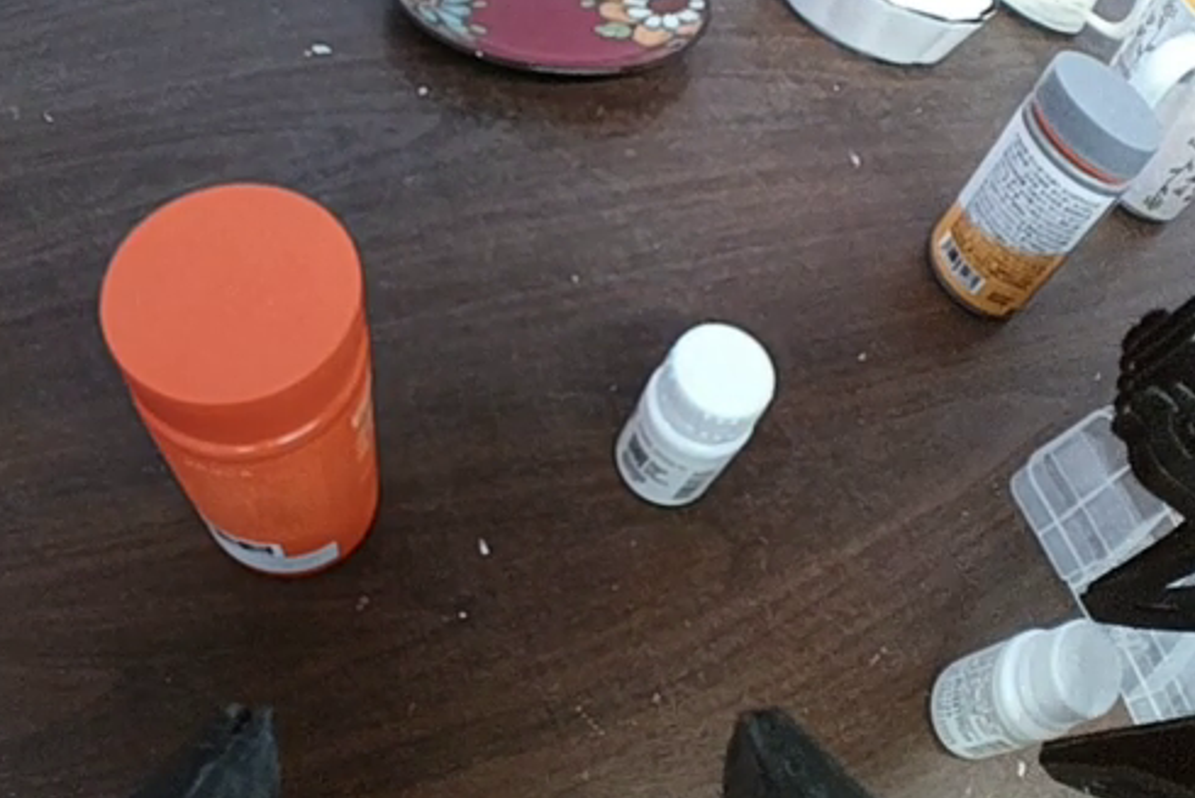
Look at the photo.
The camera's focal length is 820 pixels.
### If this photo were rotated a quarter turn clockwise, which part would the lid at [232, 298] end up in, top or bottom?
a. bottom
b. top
b. top

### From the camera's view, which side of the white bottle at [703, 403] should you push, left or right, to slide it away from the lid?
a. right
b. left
b. left

